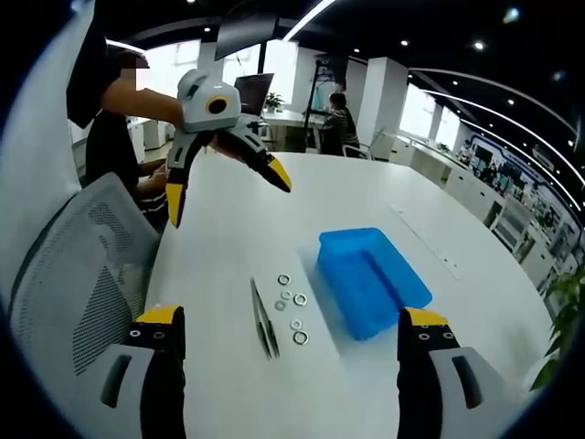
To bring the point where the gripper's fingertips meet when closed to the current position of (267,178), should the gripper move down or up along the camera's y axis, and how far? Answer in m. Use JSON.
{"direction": "up", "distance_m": 0.124}

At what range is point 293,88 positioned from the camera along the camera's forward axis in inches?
141.52

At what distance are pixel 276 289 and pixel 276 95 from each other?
3.37 meters

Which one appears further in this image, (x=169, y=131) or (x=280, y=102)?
(x=169, y=131)

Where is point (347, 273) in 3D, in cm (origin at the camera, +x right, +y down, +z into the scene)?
(8.9, 8.1, 30.0)

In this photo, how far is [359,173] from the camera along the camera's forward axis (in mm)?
726

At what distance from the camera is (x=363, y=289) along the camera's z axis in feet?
0.90

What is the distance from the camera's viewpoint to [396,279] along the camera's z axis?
27.5 cm

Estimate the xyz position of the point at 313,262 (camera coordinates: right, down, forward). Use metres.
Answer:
(0.034, 0.064, 0.316)

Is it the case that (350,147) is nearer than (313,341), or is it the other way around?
(313,341)

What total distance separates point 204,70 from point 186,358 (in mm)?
343

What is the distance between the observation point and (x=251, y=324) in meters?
0.21

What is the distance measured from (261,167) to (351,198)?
346 mm

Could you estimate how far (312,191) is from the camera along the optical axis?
525mm

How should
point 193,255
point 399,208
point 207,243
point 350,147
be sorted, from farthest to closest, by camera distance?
point 350,147 → point 399,208 → point 207,243 → point 193,255

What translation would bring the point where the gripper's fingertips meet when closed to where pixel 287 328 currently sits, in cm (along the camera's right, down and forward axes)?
(-1.1, 6.9, 9.0)

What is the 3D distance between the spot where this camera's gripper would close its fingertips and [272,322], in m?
0.12

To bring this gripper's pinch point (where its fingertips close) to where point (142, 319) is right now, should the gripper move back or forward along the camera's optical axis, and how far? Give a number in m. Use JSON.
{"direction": "back", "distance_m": 0.054}

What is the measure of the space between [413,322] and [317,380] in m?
0.15

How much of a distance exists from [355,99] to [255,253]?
497.8 centimetres

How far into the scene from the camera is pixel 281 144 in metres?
2.82

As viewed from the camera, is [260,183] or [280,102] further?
[280,102]

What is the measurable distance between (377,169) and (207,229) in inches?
30.67

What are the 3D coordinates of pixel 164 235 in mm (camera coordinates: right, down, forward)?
(-245, 23, 310)

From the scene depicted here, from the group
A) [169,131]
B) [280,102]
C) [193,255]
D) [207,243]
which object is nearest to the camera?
[193,255]

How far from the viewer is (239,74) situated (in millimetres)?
3174

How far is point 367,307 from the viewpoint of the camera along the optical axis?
248 mm
